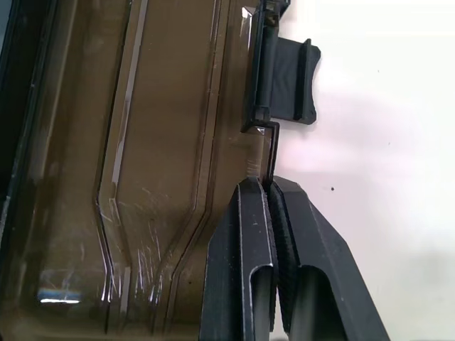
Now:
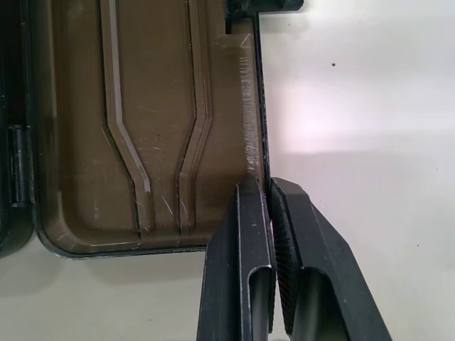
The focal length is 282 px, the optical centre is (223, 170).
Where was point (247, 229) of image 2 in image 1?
on the gripper
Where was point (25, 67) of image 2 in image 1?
[17, 135]
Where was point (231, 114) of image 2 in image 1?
hidden
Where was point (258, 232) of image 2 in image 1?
on the gripper
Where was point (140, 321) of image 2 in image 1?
out of view
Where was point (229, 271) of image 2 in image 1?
on the gripper
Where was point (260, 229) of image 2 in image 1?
on the gripper
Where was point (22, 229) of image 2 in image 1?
out of view
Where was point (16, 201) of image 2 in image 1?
out of view
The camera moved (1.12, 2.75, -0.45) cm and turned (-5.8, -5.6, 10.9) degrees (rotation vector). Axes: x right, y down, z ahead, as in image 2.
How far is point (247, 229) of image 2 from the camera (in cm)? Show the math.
Match in image 1: it moves with the camera, so can't triangulate
Depth by eye ~ 6.8 cm
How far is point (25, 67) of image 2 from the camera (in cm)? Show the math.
Match in image 1: (17, 135)
Lens distortion: small
With the camera's turn undone = (17, 135) rotated by (5.8, 5.6, -10.9) degrees = (49, 144)
Shift in y = 144 - 67 = 77 px
Pixels from centre = 144 - 170 = -26 px
Depth = (focal length * move down - pixels from centre * move ahead) / shift = (282 * 2.75 - (-26) * (-0.45)) / 77 = (775.5 - 11.7) / 77 = 763.8 / 77 = 9.9 cm
